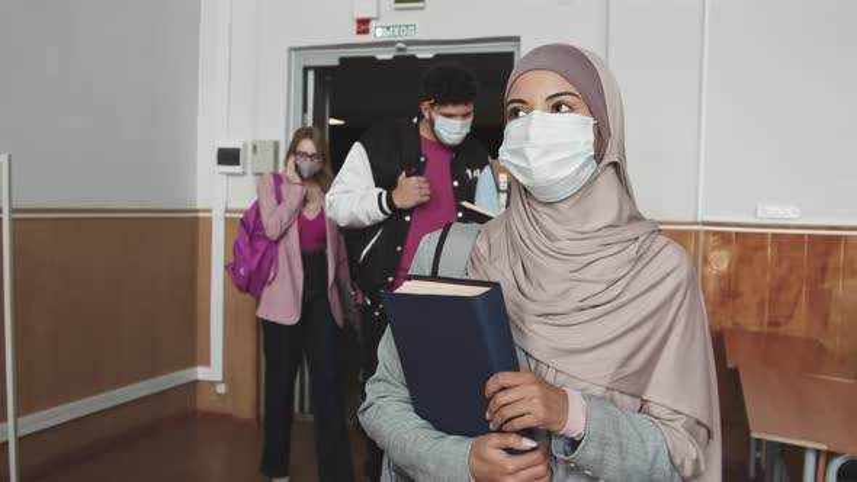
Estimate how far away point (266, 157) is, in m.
3.879
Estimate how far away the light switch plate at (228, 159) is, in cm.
393.6
